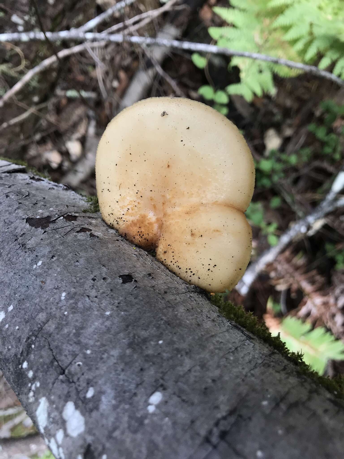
Measured across, the mushroom near x=179, y=188 comes to 0.07 m.
Relative to the camera, the mushroom near x=179, y=188 sits at a depth of 0.16 m.
